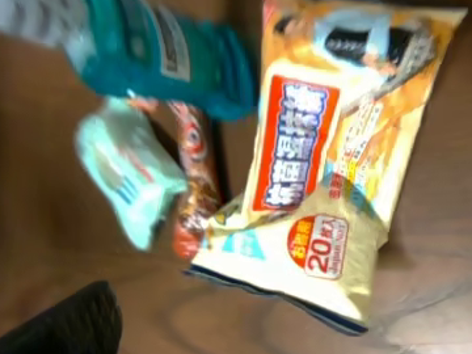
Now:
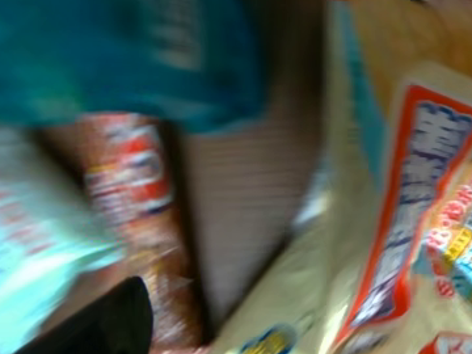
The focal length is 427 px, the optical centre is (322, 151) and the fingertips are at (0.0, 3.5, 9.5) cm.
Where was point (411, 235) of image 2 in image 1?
[302, 158]
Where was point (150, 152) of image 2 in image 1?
[197, 130]
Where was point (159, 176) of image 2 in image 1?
[198, 141]
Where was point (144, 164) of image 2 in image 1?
[191, 135]
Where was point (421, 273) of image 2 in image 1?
[322, 185]
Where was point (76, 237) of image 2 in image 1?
[166, 175]
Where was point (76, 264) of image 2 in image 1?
[167, 189]
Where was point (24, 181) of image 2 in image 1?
[146, 148]
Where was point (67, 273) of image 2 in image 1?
[164, 194]
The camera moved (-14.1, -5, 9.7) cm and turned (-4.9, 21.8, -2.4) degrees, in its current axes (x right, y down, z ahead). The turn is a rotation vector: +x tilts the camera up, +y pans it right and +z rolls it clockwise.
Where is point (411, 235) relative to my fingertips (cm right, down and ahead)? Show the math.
In image 1: (302, 158)
Lens distortion: small
Without the rotation = (302, 158) rotated by (4.9, -21.8, 2.4) degrees = (128, 115)
Parallax in x = 128 - 411 = -283 px
Pixels from centre = 128 - 322 = -194 px
Depth = (focal length · move right - pixels from centre · move ahead) / parallax = (427 · (-14.1) - (-194) · 9.7) / (-283) = (-6020.7 - (-1881.8)) / (-283) = -4138.9 / (-283) = 14.6 cm
Right of the camera = (x - centre x) · depth / focal length = (411 - 322) · 14.6 / 427 = 3.0 cm
Down from the camera = (y - centre y) · depth / focal length = (235 - 151) · 14.6 / 427 = 2.9 cm
Offset = (right, down, depth) - fingertips = (3.0, 2.9, 14.6) - (0.0, 3.5, 9.5) = (3.0, -0.6, 5.1) cm
Between the fingers? no
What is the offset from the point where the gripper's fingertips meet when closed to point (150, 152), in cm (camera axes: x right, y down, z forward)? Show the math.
In image 1: (197, 130)
Lens distortion: small
Without the rotation = (197, 130) rotated by (4.9, -21.8, 2.4) degrees = (-13, 73)
Parallax in x = -13 - 150 = -163 px
Pixels from centre = -13 - 322 = -335 px
Depth = (focal length · move right - pixels from centre · move ahead) / parallax = (427 · (-14.1) - (-335) · 9.7) / (-163) = (-6020.7 - (-3249.5)) / (-163) = -2771.2 / (-163) = 17.0 cm
Right of the camera = (x - centre x) · depth / focal length = (150 - 322) · 17.0 / 427 = -6.8 cm
Down from the camera = (y - centre y) · depth / focal length = (152 - 151) · 17.0 / 427 = 0.0 cm
Offset = (right, down, depth) - fingertips = (-6.8, 0.0, 17.0) - (0.0, 3.5, 9.5) = (-6.8, -3.5, 7.5) cm
Between the fingers? no
